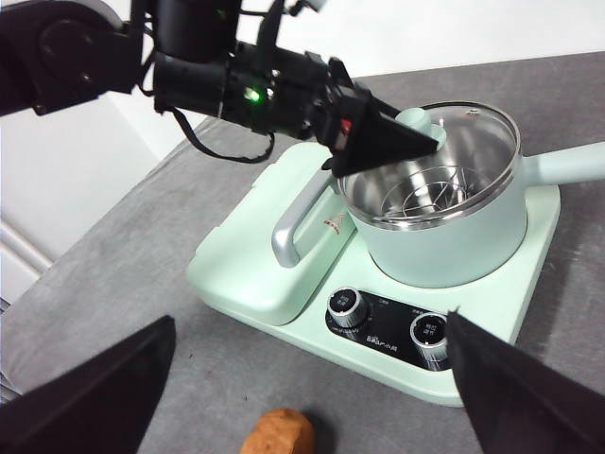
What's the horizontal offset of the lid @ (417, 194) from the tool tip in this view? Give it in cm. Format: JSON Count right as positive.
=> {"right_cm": 10.3}
